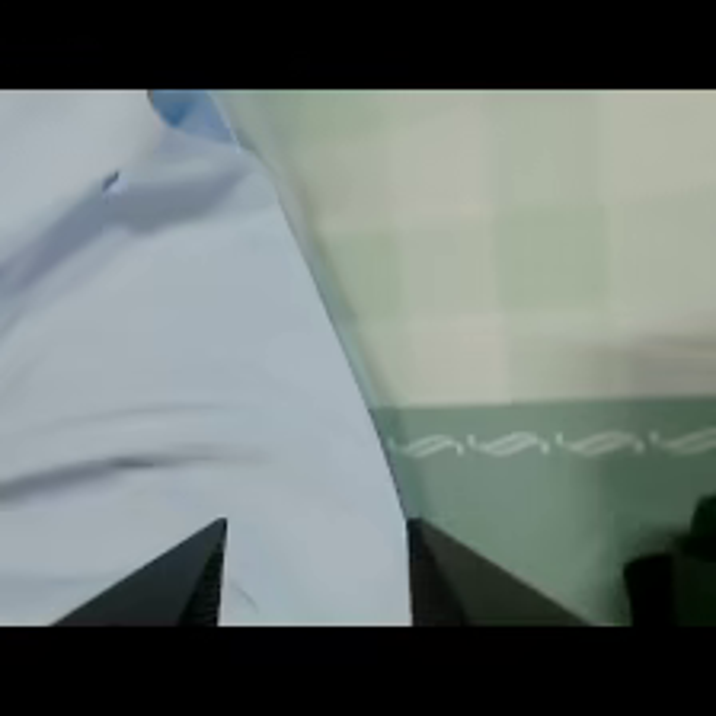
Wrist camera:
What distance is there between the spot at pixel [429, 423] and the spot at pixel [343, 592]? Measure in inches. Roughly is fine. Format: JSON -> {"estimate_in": 4}
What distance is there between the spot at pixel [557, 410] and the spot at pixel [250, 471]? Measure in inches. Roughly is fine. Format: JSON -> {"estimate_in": 6}
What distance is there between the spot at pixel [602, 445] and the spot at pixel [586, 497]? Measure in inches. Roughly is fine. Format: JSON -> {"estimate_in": 1}
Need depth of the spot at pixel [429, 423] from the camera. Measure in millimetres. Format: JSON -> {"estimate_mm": 330}
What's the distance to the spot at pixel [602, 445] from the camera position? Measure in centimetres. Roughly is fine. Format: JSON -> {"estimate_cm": 30}
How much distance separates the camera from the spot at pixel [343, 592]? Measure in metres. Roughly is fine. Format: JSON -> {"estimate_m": 0.37}
